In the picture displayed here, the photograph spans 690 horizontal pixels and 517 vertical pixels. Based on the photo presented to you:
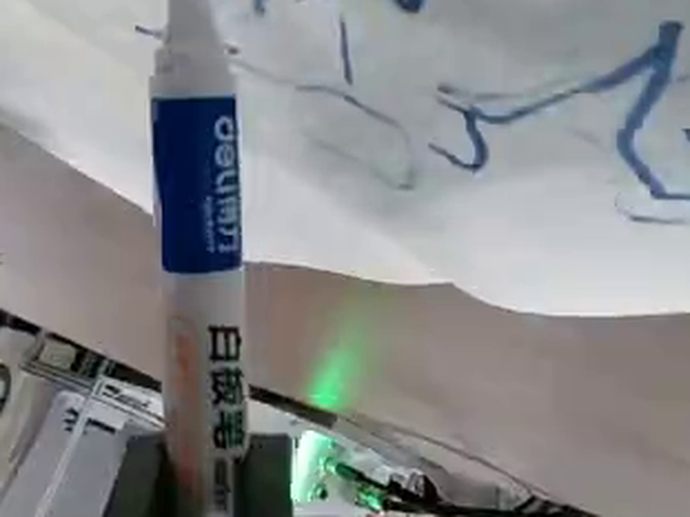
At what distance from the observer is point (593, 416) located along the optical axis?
44.0 centimetres

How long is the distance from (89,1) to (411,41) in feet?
0.240

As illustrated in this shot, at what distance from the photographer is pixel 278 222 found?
28.5 cm

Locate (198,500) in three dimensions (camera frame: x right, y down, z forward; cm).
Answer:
(-2.4, 3.9, 14.2)

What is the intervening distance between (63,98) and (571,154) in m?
0.153

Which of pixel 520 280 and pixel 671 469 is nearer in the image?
pixel 520 280

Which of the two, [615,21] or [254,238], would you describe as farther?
[254,238]

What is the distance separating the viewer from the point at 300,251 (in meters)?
0.313

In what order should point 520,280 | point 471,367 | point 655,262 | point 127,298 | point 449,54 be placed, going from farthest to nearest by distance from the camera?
point 127,298, point 471,367, point 520,280, point 655,262, point 449,54

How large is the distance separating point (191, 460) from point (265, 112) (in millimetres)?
87

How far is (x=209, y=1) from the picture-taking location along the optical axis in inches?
5.22

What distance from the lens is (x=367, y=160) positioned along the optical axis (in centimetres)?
20.3

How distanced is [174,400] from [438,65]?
7.4 cm

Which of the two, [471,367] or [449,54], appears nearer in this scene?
[449,54]

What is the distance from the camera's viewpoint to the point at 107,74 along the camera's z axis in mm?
213

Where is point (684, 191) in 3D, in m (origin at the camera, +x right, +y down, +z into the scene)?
(0.063, -0.013, 0.167)

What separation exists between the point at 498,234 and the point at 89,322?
0.775 metres

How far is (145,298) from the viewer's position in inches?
24.27

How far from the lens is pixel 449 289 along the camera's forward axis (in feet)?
1.071

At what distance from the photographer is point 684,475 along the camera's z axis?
0.494 m

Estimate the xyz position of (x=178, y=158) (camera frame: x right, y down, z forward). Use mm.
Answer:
(-26, -16, 132)

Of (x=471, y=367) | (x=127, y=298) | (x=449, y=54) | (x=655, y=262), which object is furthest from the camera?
(x=127, y=298)
